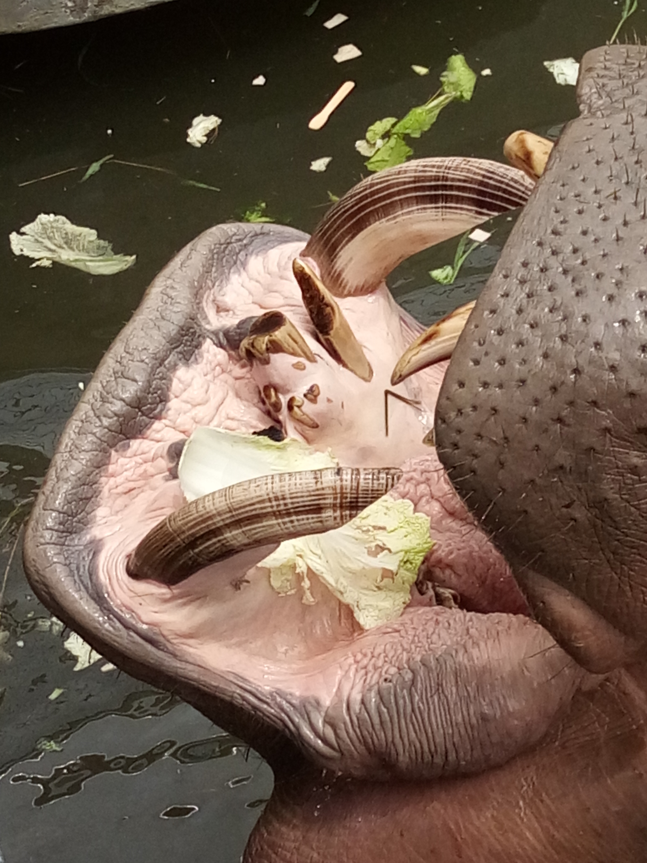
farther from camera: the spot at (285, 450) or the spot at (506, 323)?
the spot at (285, 450)
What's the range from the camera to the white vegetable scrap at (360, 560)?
~1.49 metres
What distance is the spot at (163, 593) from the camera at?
~1.38 metres
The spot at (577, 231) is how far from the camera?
~1.14 metres
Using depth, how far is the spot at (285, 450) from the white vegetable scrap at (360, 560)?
~0.11 metres
